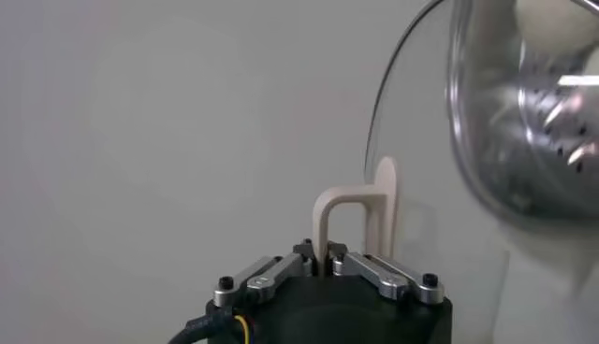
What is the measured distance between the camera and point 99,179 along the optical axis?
587mm

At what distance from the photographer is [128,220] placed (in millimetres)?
602

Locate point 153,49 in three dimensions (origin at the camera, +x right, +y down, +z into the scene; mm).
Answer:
(-254, -214, 519)

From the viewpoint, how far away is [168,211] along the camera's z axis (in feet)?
1.938

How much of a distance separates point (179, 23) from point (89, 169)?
32.4 cm

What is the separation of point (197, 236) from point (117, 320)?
11.16 inches

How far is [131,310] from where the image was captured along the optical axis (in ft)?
2.144

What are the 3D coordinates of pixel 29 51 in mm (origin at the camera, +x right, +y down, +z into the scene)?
(-480, -216, 536)

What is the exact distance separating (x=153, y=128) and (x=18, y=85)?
0.257m

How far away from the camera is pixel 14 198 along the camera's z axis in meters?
0.610

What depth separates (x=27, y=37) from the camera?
530mm

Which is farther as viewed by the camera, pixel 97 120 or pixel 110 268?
pixel 110 268

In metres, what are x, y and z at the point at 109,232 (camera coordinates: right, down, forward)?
(-0.386, 0.115, 0.612)

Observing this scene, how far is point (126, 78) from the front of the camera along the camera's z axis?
53.6cm

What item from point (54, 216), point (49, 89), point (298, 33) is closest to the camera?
point (298, 33)

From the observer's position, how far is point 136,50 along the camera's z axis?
522 millimetres

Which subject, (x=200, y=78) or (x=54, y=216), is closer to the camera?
(x=200, y=78)

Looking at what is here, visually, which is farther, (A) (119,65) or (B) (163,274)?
(B) (163,274)

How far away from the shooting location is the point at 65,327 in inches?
26.77

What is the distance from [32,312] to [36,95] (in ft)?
1.577

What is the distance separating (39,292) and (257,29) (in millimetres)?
718

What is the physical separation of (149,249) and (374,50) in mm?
562

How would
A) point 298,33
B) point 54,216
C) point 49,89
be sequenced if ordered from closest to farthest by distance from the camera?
point 298,33
point 49,89
point 54,216
